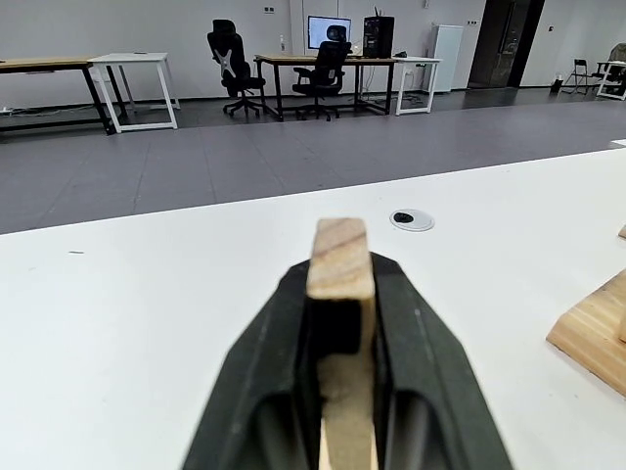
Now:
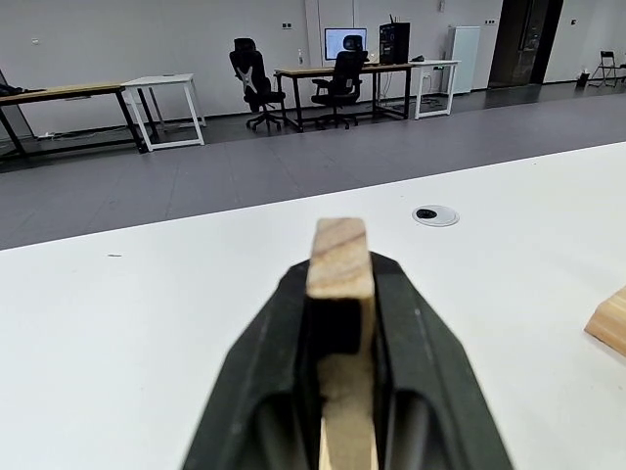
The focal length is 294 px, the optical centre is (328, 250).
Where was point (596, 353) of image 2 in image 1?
[556, 362]
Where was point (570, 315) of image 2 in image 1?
[534, 324]
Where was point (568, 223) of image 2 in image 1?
[536, 232]
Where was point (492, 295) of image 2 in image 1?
[463, 302]
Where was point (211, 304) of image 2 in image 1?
[183, 307]
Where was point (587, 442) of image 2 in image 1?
[546, 449]
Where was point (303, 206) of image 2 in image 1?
[282, 204]
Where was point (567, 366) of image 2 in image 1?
[530, 374]
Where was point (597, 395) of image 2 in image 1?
[556, 403]
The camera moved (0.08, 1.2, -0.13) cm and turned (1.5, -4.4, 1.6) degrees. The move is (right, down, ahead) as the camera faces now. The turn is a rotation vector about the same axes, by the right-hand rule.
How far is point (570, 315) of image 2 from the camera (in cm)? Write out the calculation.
Same point in image 1: (534, 324)
Lens distortion: small
Without the rotation = (534, 324) rotated by (-1.5, 4.4, -1.6) degrees = (574, 330)
Disparity in y = 330 - 315 = 15 px
Pixels from centre = 330 - 250 = 80 px
Depth = (focal length · move down - pixels from centre · move ahead) / disparity = (294 · 1.2 - 80 · (-0.13)) / 15 = (352.8 - (-10.4)) / 15 = 363.2 / 15 = 24.2 cm
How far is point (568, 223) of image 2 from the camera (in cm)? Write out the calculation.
Same point in image 1: (536, 232)
Lens distortion: small
Without the rotation = (536, 232) rotated by (-1.5, 4.4, -1.6) degrees = (571, 232)
Disparity in y = 232 - 223 = 9 px, too small to triangulate
Depth by eye ≈ 36.6 cm
